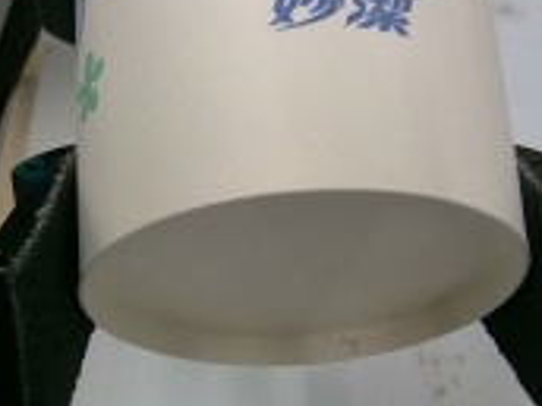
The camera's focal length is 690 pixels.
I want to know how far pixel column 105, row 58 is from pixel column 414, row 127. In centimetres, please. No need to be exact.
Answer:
The distance from pixel column 105, row 58 to pixel column 414, row 127 is 4 cm.
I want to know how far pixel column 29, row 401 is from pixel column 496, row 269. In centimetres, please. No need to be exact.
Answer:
The distance from pixel column 29, row 401 to pixel column 496, row 269 is 6 cm.
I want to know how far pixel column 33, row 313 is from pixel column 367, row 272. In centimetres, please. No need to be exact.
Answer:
The distance from pixel column 33, row 313 to pixel column 367, row 272 is 4 cm.
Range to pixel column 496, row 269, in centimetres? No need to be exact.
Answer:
Looking through the camera, pixel column 496, row 269 is about 9 cm away.
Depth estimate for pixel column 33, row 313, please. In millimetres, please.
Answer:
The distance from the camera to pixel column 33, row 313 is 77 mm.
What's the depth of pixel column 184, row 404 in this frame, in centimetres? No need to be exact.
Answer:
From the lens, pixel column 184, row 404 is about 21 cm away.
